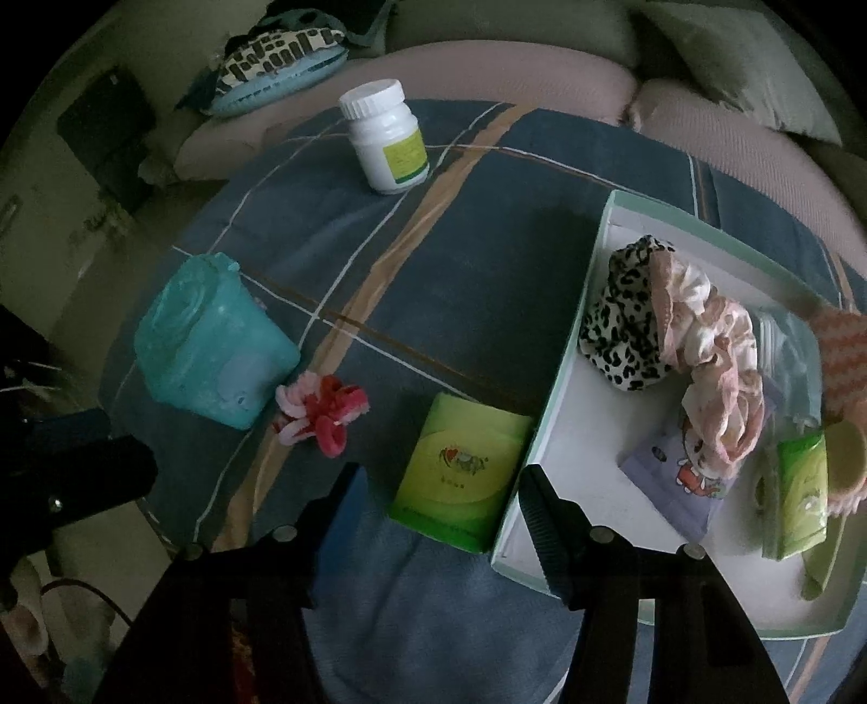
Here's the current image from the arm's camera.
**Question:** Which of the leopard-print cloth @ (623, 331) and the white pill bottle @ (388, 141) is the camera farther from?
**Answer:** the white pill bottle

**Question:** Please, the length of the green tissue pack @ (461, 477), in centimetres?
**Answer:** 6.2cm

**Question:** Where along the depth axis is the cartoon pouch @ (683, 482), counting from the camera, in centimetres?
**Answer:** 11.9cm

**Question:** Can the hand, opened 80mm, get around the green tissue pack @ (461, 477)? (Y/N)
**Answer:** Y

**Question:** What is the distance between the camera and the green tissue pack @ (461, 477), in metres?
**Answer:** 0.133m

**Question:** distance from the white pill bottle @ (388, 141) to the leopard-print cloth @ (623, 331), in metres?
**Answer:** 0.212m

